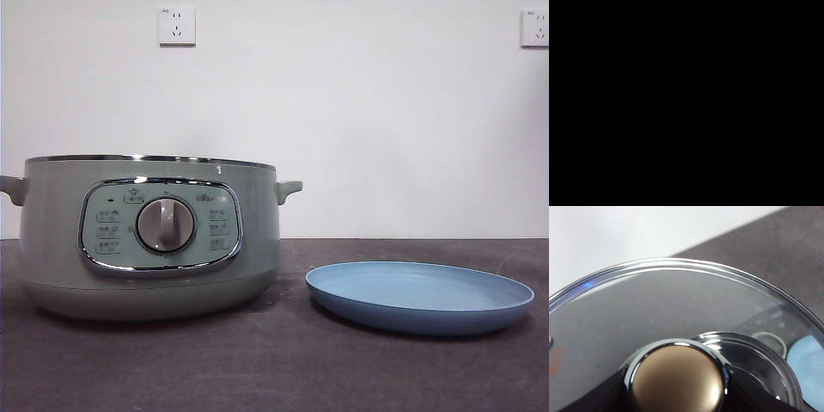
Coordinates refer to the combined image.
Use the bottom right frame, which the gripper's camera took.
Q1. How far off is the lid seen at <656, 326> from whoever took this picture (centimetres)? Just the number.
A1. 18.0

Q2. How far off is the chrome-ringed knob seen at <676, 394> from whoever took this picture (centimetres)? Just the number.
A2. 10.2

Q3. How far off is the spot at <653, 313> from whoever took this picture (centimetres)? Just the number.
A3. 18.5

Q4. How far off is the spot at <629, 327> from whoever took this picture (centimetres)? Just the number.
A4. 17.9

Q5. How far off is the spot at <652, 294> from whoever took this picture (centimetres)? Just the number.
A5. 19.2

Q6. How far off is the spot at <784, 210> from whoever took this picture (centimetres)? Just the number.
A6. 99.9

